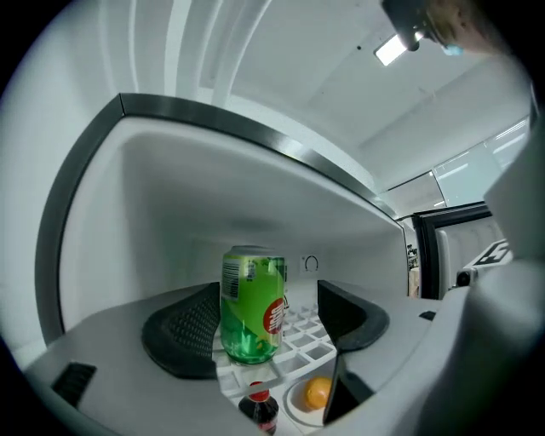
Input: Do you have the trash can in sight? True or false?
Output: False
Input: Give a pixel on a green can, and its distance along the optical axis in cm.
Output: 253,306, 9.4 cm
